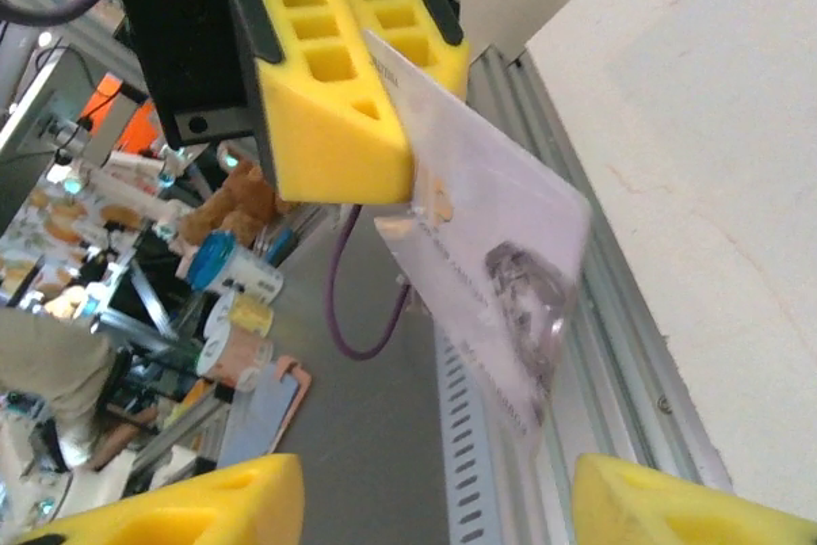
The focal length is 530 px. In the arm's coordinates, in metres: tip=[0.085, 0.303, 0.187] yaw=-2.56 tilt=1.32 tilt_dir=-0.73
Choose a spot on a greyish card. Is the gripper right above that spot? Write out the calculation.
Greyish card: at (495, 277)
Going straight down, the gripper lands: below the picture
Offset right in the picture ≈ 0.026 m
Offset up in the picture ≈ 0.023 m
Picture right, in the arm's axes = (cos(yaw), sin(yaw)) = (cos(-2.56), sin(-2.56)) = (-0.836, -0.549)
Picture up, in the arm's axes = (-sin(yaw), cos(yaw)) = (0.549, -0.836)
Move = offset right × picture right + offset up × picture up = 0.026 × (-0.836, -0.549) + 0.023 × (0.549, -0.836) = (-0.009, -0.034) m
Target = tip + move = (0.085, 0.303) + (-0.009, -0.034) = (0.076, 0.269) m
Length of the move = √((-0.009)² + (-0.034)²) = 0.035 m
Lined up (within 0.02 m)? 0.035 ≥ 0.02, so no
